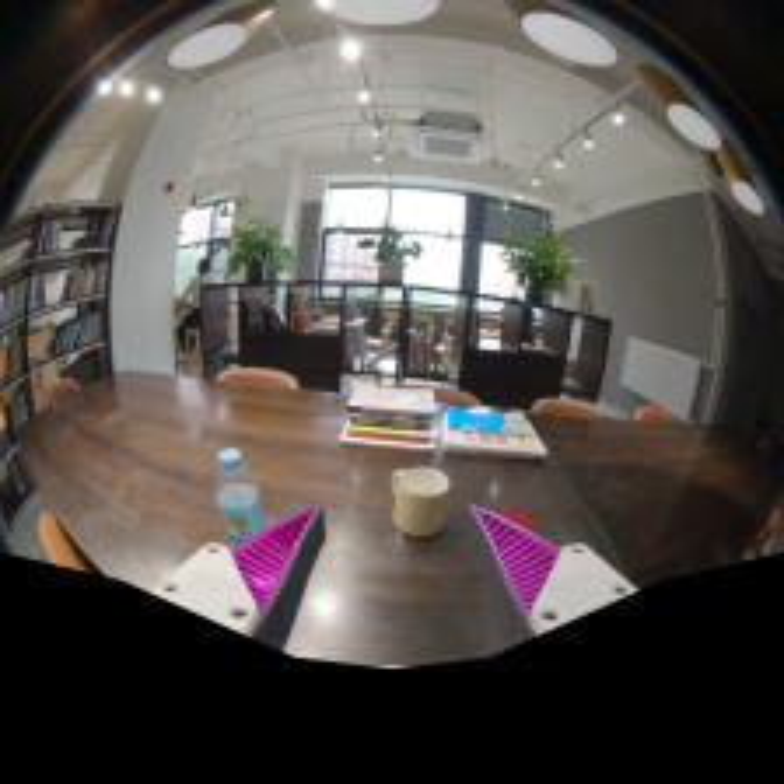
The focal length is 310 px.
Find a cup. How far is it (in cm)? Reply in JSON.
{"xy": [421, 502], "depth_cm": 44.1}
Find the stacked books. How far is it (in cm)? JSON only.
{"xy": [442, 428], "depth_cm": 83.0}
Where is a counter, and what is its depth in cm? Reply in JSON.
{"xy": [159, 439], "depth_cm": 64.2}
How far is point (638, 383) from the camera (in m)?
2.987
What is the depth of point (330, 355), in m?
1.900
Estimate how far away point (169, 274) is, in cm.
249.6
